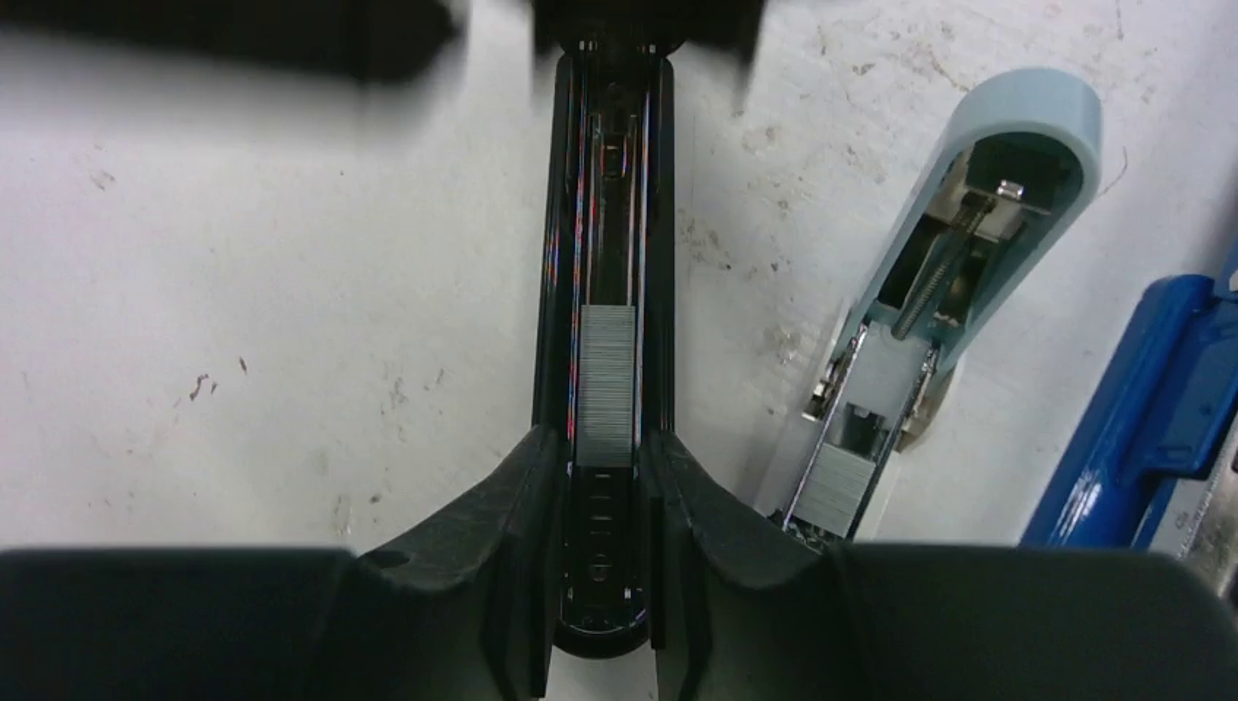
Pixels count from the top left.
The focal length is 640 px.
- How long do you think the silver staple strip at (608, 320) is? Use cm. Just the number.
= 3.5
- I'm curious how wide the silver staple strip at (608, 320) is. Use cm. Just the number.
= 1.2
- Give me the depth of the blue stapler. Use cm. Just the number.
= 13.0
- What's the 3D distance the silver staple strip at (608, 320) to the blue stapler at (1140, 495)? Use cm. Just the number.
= 11.7
